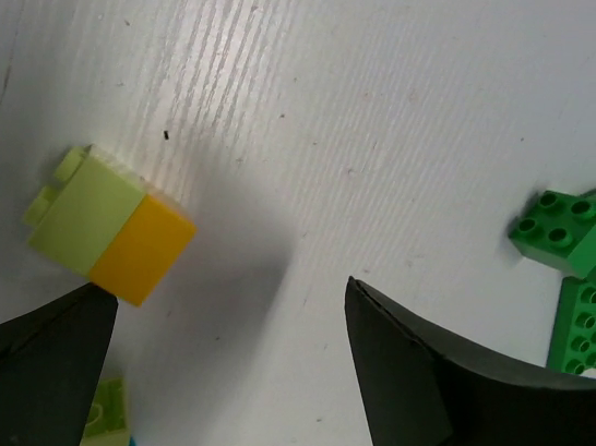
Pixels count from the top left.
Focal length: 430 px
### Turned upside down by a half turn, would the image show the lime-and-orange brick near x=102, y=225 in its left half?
no

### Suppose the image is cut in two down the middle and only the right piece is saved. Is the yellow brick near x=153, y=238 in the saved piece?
no

